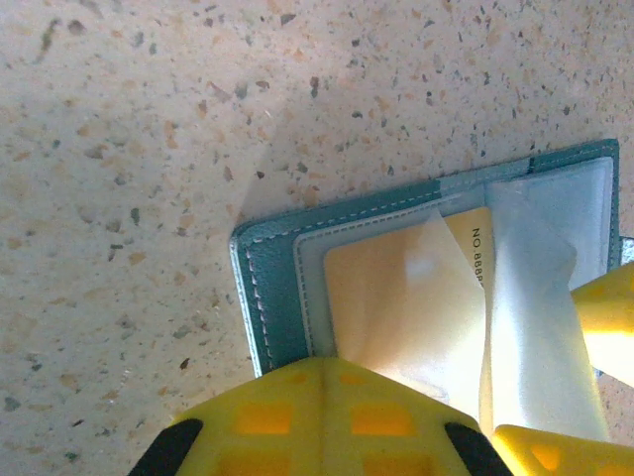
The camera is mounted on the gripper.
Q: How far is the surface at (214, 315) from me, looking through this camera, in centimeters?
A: Looks like 8.1 cm.
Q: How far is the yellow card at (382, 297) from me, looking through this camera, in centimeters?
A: Looks like 9.7 cm.
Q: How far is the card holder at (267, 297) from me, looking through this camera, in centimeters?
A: Looks like 8.3 cm.
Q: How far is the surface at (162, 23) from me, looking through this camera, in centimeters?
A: Looks like 6.7 cm.
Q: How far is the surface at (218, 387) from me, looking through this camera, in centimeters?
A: Looks like 8.4 cm.
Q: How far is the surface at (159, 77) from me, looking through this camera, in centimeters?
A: Looks like 6.8 cm.
